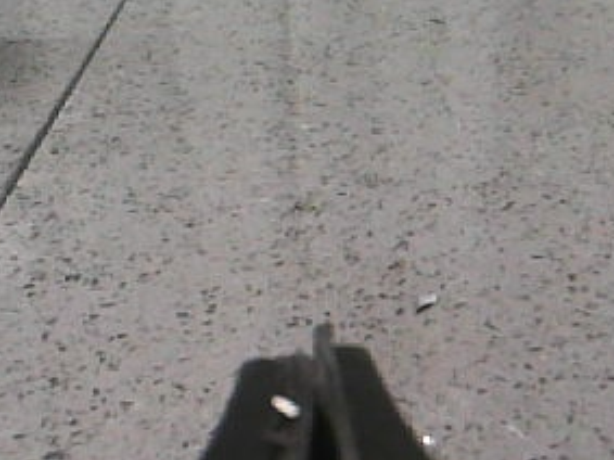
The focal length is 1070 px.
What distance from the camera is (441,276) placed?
0.263 m

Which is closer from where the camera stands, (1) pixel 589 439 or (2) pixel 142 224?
(1) pixel 589 439

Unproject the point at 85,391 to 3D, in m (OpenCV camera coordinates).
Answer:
(-0.048, 0.035, 0.234)

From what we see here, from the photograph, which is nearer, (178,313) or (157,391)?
(157,391)

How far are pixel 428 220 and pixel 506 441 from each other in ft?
0.263

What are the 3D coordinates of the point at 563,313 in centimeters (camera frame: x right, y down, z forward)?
(5.9, 1.9, 25.0)

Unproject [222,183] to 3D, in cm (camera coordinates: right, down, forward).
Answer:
(-2.4, -1.3, 30.4)

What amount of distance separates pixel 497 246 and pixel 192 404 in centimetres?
9.1

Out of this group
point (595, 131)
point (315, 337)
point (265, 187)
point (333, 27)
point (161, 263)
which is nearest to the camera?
point (315, 337)

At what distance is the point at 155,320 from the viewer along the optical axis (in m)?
0.254

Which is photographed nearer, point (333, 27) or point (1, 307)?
point (1, 307)

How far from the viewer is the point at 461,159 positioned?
309mm

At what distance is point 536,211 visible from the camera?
0.285m

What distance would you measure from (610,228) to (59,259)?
142mm

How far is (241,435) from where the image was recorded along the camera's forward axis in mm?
95

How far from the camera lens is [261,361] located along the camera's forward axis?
4.44 inches

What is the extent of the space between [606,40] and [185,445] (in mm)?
231

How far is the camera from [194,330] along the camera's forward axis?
24.9 centimetres

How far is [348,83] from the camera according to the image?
35.4 cm

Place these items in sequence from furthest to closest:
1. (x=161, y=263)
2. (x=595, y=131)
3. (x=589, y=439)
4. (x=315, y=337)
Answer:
(x=595, y=131) > (x=161, y=263) > (x=315, y=337) > (x=589, y=439)

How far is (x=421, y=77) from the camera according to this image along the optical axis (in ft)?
1.169

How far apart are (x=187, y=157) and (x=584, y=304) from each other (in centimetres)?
12.5

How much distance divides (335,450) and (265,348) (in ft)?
0.496
